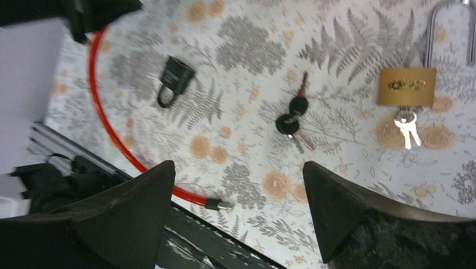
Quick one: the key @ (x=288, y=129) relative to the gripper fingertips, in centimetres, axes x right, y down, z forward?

6.8, -3.0, 19.2

